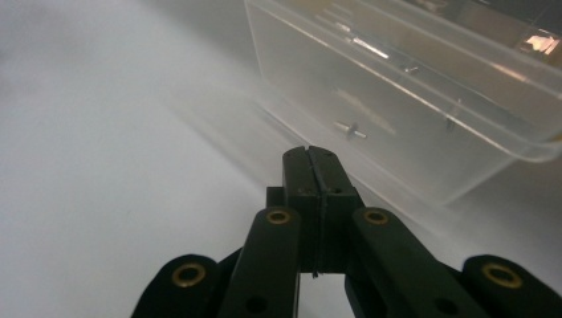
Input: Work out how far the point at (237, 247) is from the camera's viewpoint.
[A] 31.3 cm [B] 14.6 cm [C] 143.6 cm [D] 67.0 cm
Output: B
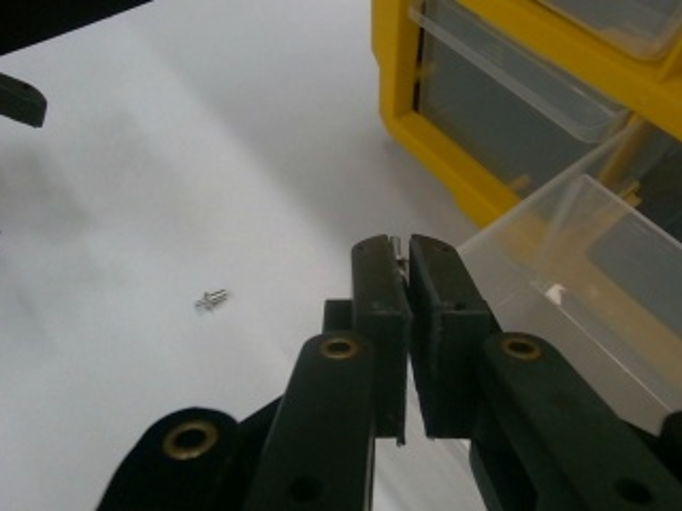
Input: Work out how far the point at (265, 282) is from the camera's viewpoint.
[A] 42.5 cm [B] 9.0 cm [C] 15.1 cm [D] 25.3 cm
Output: D
